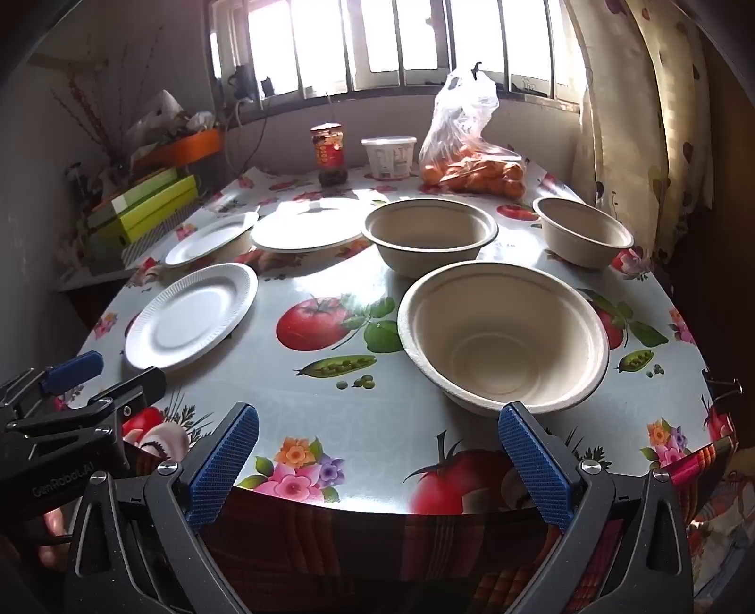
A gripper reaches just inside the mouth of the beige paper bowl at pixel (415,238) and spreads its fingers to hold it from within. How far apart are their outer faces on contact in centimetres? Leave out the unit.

11.9

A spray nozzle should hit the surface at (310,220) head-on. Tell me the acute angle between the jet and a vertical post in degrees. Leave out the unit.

13

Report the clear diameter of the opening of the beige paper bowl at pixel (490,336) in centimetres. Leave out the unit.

12.2

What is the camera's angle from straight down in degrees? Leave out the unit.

51

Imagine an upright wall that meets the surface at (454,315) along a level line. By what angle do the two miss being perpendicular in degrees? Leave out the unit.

55

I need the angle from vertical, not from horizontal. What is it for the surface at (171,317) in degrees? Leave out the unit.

88

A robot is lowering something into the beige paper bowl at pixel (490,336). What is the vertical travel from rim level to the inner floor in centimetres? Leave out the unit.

4.6

